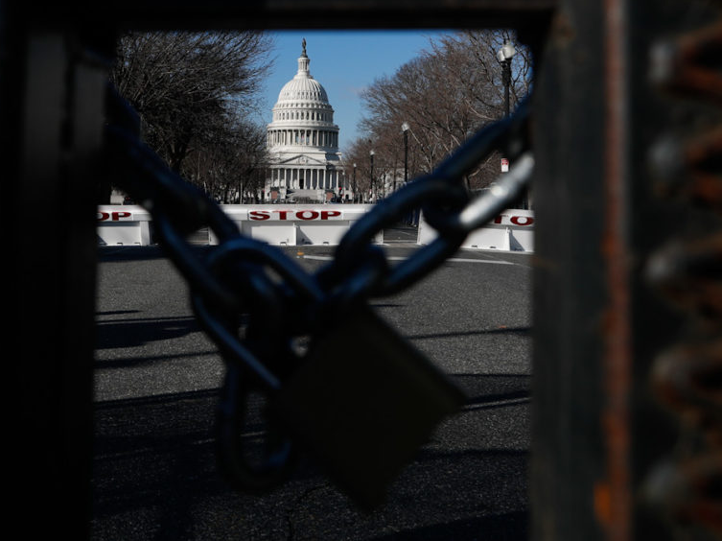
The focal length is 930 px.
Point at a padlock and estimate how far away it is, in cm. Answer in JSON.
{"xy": [364, 404], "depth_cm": 33.5}
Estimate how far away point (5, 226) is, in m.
0.33
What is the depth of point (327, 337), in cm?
33.5
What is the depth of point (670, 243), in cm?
32.3
